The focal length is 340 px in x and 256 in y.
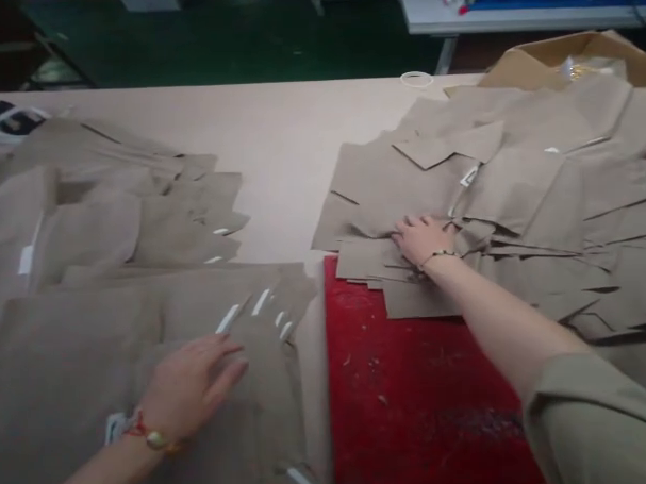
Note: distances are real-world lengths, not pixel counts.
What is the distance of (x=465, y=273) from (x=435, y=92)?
71.1 centimetres

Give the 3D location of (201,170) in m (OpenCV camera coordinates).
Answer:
(-0.274, -0.215, 0.743)

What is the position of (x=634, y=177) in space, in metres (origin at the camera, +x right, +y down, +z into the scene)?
(0.545, -0.147, 0.551)

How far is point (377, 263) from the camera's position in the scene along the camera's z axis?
1.947ft

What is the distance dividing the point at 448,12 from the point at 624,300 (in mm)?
1493

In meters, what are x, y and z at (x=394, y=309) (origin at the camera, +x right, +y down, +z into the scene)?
(0.112, 0.135, 0.563)

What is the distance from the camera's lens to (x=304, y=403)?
1.775 feet

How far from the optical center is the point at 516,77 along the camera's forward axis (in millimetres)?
720

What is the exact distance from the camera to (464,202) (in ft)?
1.979

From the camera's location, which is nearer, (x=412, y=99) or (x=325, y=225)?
(x=325, y=225)

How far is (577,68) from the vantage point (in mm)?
708

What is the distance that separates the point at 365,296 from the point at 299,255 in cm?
15.3

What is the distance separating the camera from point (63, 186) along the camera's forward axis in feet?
2.143

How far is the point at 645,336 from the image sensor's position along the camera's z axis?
510mm

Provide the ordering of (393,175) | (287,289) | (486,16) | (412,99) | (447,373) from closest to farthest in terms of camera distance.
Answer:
1. (447,373)
2. (287,289)
3. (393,175)
4. (412,99)
5. (486,16)

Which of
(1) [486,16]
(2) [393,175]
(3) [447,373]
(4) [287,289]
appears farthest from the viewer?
(1) [486,16]

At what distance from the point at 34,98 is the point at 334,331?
3.795 ft

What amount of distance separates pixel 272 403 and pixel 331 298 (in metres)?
0.190

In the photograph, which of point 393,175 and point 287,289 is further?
point 393,175

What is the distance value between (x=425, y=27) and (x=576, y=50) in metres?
0.708

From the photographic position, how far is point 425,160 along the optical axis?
674mm

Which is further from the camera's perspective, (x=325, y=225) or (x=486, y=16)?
(x=486, y=16)

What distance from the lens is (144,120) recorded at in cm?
84.6
